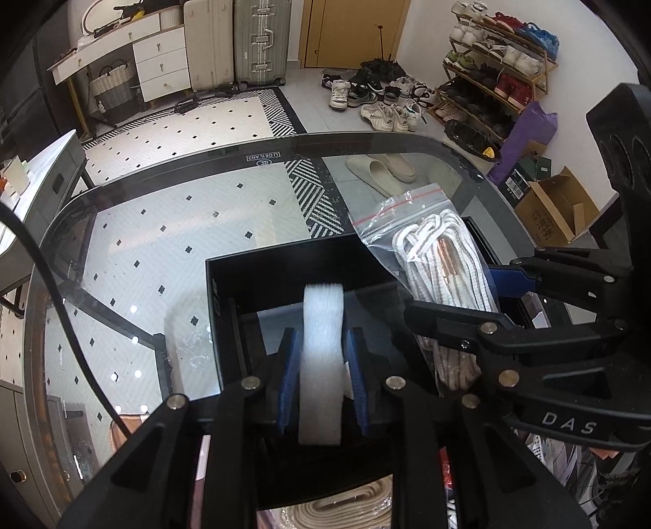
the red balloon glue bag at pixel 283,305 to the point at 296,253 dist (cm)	no red balloon glue bag visible
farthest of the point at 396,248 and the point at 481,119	point at 481,119
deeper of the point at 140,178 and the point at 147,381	point at 140,178
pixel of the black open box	285,269
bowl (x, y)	no bowl in view
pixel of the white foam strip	322,358
